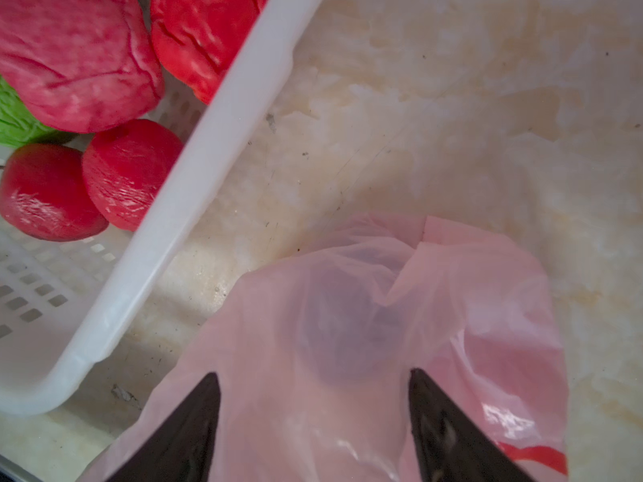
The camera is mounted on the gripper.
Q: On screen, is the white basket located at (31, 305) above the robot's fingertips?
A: yes
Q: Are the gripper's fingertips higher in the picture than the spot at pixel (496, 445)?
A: yes
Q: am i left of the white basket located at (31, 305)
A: no
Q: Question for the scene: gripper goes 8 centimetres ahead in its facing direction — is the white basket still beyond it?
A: no
